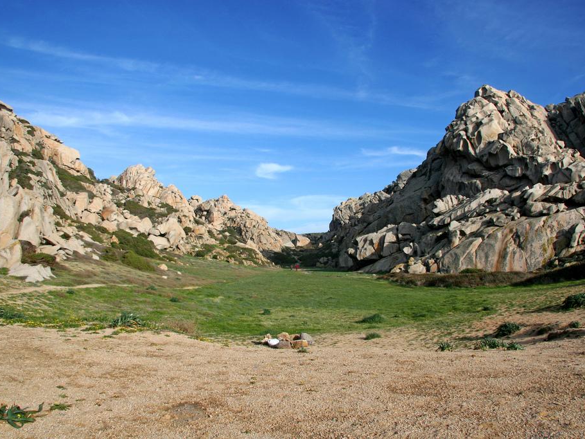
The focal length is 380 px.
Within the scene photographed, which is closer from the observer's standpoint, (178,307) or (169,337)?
(169,337)

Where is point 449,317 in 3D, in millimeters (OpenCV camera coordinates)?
(13048, 8145, 32088)

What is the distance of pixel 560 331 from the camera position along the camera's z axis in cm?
2092

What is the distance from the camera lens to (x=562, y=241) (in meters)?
55.2

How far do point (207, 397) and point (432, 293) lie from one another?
4342 cm

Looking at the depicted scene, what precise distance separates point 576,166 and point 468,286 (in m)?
36.1

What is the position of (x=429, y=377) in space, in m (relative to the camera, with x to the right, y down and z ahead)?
(4.96, 5.72, 13.92)

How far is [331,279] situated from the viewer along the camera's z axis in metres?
74.3

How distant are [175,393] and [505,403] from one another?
33.3 ft

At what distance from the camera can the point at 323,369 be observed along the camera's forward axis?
16426mm

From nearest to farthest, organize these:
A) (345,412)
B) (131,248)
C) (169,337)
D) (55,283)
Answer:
(345,412), (169,337), (55,283), (131,248)

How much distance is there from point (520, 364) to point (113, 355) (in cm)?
1707

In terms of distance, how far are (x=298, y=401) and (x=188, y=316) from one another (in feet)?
75.2

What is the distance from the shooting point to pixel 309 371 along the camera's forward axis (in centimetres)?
1610

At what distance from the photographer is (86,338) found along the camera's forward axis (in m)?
19.8

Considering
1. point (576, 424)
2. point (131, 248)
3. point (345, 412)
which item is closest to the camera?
point (576, 424)

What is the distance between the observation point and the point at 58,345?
17.5 meters

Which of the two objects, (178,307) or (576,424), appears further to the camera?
(178,307)

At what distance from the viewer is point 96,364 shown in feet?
52.0

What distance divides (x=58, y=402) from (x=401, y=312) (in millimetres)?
30903

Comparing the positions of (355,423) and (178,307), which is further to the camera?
(178,307)

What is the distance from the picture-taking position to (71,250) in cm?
4925

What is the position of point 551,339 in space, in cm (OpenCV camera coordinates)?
(1371, 636, 2039)
